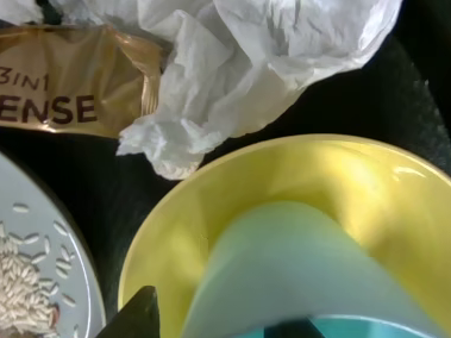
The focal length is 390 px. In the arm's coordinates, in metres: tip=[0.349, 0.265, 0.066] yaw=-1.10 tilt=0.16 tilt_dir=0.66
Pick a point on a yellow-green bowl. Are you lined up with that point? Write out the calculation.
Yellow-green bowl: pixel (327, 191)
Going straight down, the gripper lands at: (208, 231)
Offset right in the image ≈ 0.044 m
Offset up in the image ≈ 0.011 m
Image right, in the arm's axes = (cos(yaw), sin(yaw)) = (cos(-1.10), sin(-1.10)) = (0.454, -0.891)
Image up, in the arm's axes = (-sin(yaw), cos(yaw)) = (0.891, 0.454)
Move = offset right * image right + offset up * image up = 0.044 * (0.454, -0.891) + 0.011 * (0.891, 0.454) = (0.030, -0.034) m
Goal = tip + move = (0.349, 0.265) + (0.030, -0.034) = (0.379, 0.231) m
Length of the move = sqrt(0.030^2 + (-0.034)^2) = 0.045 m
Lined up (within 0.02 m)? 0.045 >= 0.02, so no
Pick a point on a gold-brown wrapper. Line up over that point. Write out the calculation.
Gold-brown wrapper: pixel (6, 88)
Going straight down, the gripper lands at: (208, 231)
Offset right in the image ≈ -0.065 m
Offset up in the image ≈ 0.049 m
Image right, in the arm's axes = (cos(yaw), sin(yaw)) = (cos(-1.10), sin(-1.10)) = (0.454, -0.891)
Image up, in the arm's axes = (-sin(yaw), cos(yaw)) = (0.891, 0.454)
Move = offset right * image right + offset up * image up = -0.065 * (0.454, -0.891) + 0.049 * (0.891, 0.454) = (0.014, 0.080) m
Goal = tip + move = (0.349, 0.265) + (0.014, 0.080) = (0.363, 0.345) m
Length of the move = sqrt(0.014^2 + 0.080^2) = 0.081 m
Already lined up (within 0.02 m)? 0.081 >= 0.02, so no
